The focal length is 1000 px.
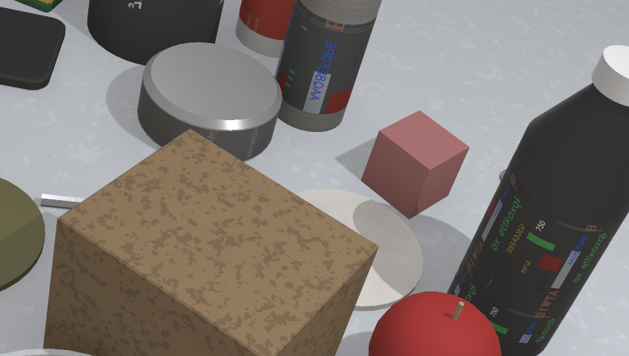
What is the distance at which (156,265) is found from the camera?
40.0 cm

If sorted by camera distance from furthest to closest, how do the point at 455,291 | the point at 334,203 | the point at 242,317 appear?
1. the point at 334,203
2. the point at 455,291
3. the point at 242,317

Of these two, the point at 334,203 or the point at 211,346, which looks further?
the point at 334,203

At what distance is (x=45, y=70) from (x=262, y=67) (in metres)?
0.133

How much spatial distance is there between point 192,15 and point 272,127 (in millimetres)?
96

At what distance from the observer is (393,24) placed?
0.774 meters

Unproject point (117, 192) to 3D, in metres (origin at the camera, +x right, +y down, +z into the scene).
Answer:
(-0.084, 0.006, 0.425)

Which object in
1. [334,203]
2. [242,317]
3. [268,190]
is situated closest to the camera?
[242,317]

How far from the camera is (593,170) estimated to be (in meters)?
0.459

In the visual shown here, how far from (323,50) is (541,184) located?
0.612ft

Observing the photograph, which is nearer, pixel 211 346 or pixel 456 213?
pixel 211 346

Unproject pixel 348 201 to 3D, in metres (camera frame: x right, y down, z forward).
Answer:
(0.021, 0.014, 0.598)

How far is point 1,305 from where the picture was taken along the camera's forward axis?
484 mm

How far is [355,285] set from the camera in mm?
442

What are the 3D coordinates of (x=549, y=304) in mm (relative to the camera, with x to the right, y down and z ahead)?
(119, 64, 510)

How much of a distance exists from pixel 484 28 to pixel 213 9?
25.4 centimetres

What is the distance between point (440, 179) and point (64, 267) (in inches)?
10.26

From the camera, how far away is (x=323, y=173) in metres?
0.619

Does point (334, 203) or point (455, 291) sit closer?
point (455, 291)

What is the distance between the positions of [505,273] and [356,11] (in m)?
0.183

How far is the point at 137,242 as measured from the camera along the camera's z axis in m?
0.406

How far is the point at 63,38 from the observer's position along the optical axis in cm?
65.0

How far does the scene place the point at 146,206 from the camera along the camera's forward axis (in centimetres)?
42.3
